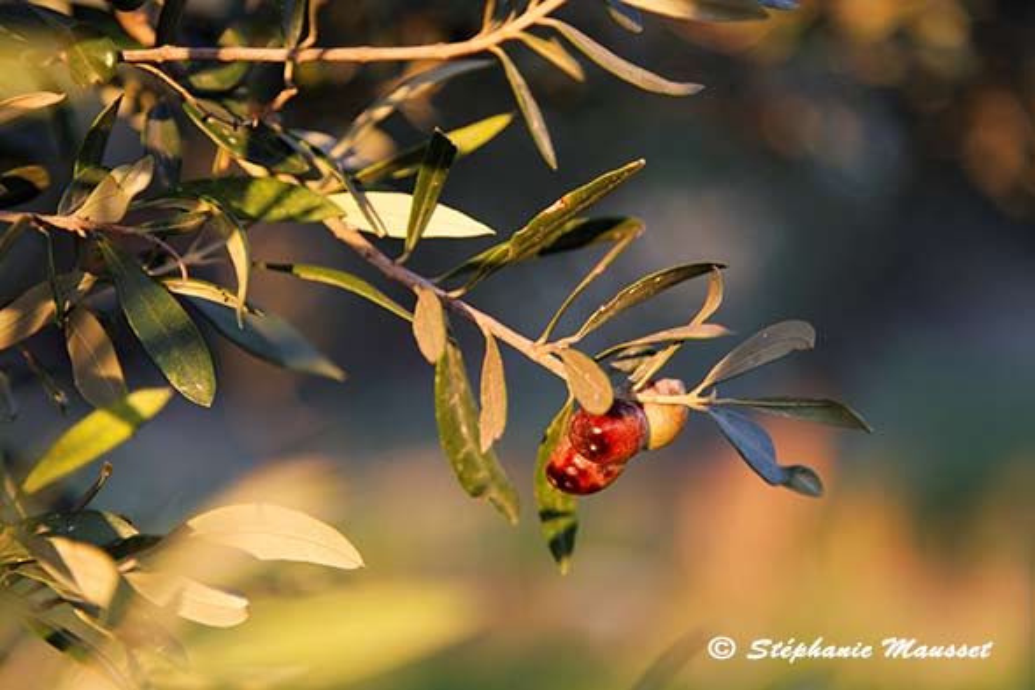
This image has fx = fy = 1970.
- Can the hand, opened 0.025 m, get around the green leaf at pixel column 556, row 227? Write 1 for yes and 0 for no.
- 1
- How much jaw opening does the stem at pixel column 444, row 297 require?
- 0.003 m
- How far does the camera sit from the green leaf at pixel column 556, row 227?
- 0.421 m
- Along whichever side is longest, how long is the green leaf at pixel column 556, row 227?
- 0.050 m
